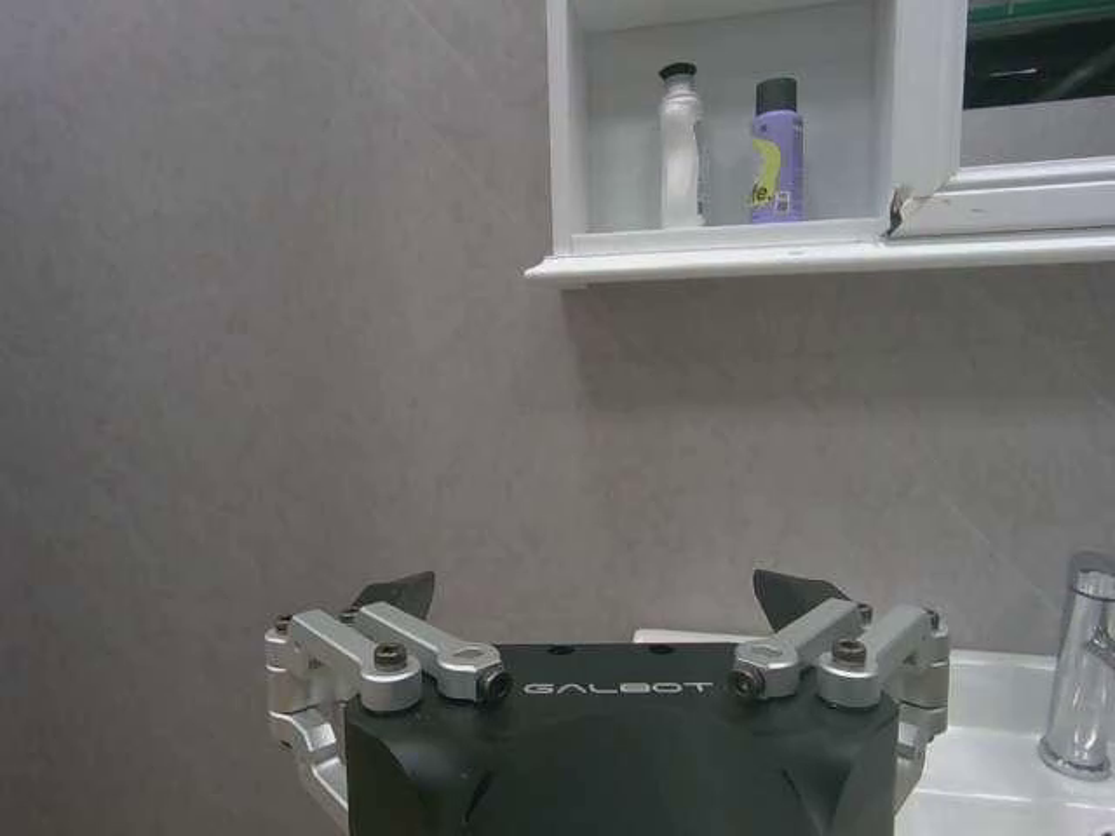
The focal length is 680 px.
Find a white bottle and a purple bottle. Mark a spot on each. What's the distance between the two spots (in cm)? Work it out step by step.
White bottle: at (680, 112), depth ≈ 59.6 cm
Purple bottle: at (776, 129), depth ≈ 56.2 cm
Difference in the image plane ≈ 7.9 cm
Depth difference = 59.6 - 56.2 = 3.4 cm
Total distance = sqrt(difference in the image plane^2 + depth difference^2) = sqrt(7.9^2 + 3.4^2) = 8.6 cm
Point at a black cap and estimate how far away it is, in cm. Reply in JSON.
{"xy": [776, 94], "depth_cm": 56.6}
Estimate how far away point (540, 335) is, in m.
0.717
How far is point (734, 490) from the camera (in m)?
0.689
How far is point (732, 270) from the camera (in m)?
0.547
